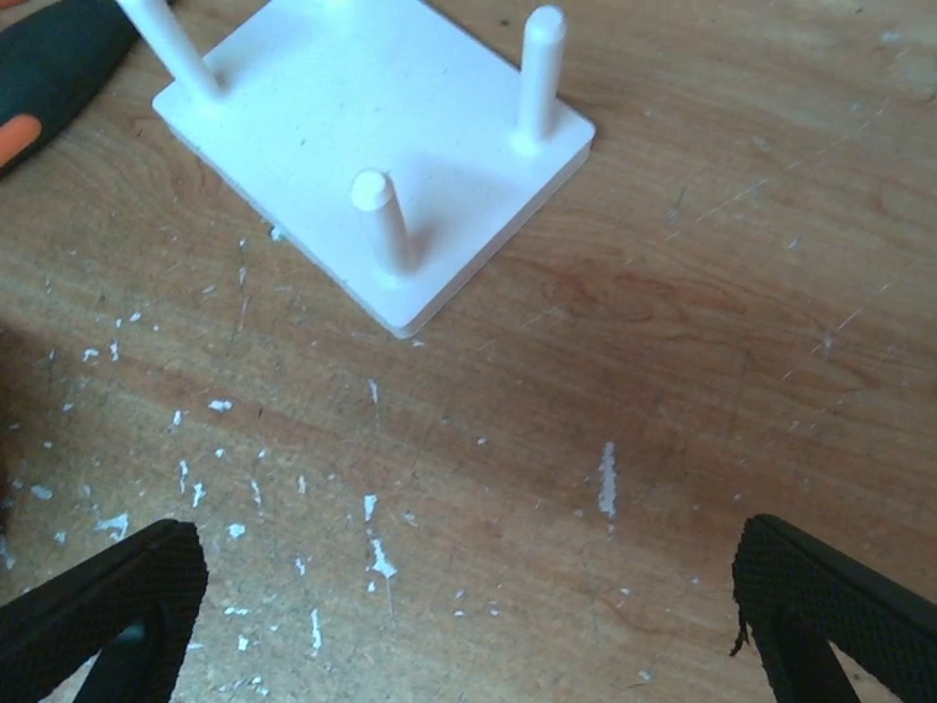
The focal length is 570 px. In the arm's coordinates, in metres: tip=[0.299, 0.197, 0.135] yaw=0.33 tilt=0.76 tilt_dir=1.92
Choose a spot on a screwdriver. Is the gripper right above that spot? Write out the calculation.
Screwdriver: at (60, 54)
Where the gripper would land: (480, 532)
Offset right in the picture ≈ -0.181 m
Offset up in the picture ≈ 0.198 m
Picture right, in the arm's axes = (cos(yaw), sin(yaw)) = (cos(0.33), sin(0.33)) = (0.946, 0.324)
Picture up, in the arm's axes = (-sin(yaw), cos(yaw)) = (-0.324, 0.946)
Move = offset right · picture right + offset up · picture up = -0.181 · (0.946, 0.324) + 0.198 · (-0.324, 0.946) = (-0.235, 0.129) m
Target = tip + move = (0.299, 0.197) + (-0.235, 0.129) = (0.064, 0.326) m
Distance to move = √((-0.235)² + 0.129²) = 0.268 m
Lined up (within 0.02 m)? 0.268 ≥ 0.02, so no
